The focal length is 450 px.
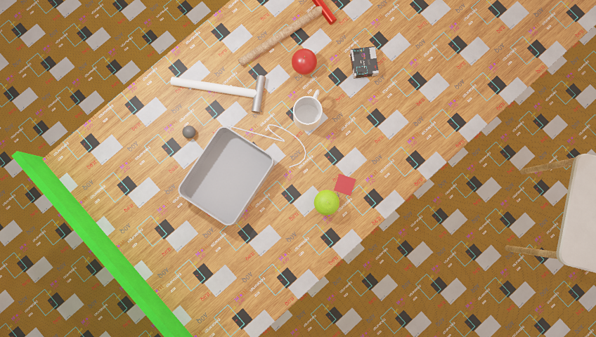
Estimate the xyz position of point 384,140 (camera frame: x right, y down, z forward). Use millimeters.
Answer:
(261, -86, 1359)

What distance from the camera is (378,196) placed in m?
1.340

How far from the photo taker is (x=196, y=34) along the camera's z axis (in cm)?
139.0

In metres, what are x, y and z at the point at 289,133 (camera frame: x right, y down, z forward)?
(-0.024, -0.106, 1.356)

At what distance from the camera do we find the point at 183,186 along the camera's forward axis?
1296mm

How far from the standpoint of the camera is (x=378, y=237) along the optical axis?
216.5 cm

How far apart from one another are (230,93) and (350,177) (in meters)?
0.439

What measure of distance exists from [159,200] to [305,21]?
69.3cm

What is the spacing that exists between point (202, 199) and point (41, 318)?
135.0cm

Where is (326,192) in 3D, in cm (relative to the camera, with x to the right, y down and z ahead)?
(8.1, 6.9, 128.3)

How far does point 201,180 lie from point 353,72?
557 mm

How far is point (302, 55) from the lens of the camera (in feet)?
4.309

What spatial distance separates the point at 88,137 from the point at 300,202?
66.4cm

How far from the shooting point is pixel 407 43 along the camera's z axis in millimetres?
1392

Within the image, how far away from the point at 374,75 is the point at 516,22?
1.568ft

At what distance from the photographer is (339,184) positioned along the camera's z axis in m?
1.340

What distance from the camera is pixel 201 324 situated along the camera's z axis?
4.256 ft

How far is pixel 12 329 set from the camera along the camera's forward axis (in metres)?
2.107
